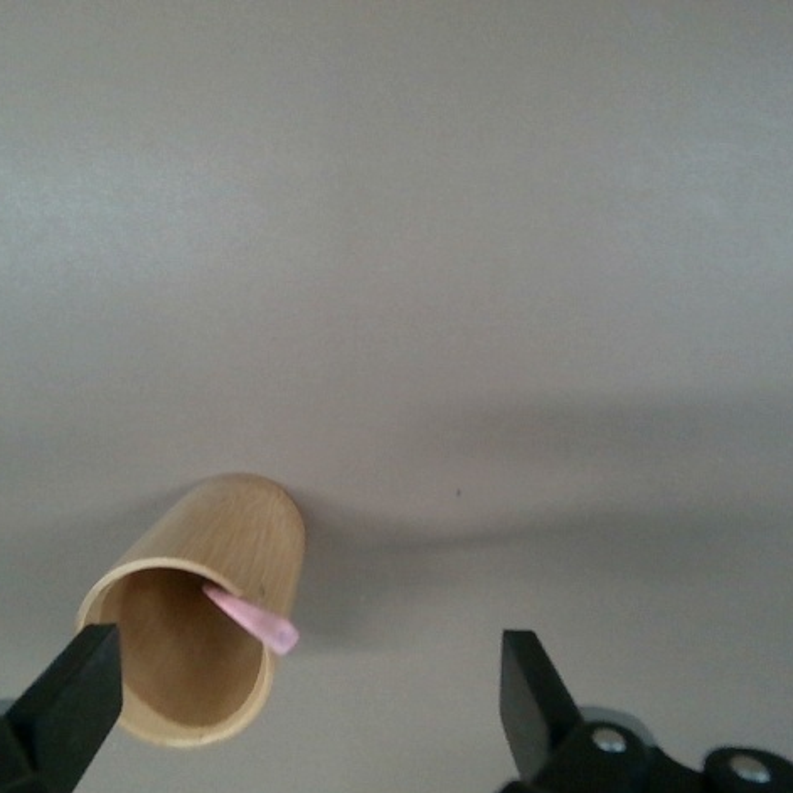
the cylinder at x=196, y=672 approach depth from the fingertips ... 13.6 cm
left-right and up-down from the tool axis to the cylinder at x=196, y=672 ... left by 6.5 cm / down by 8.3 cm
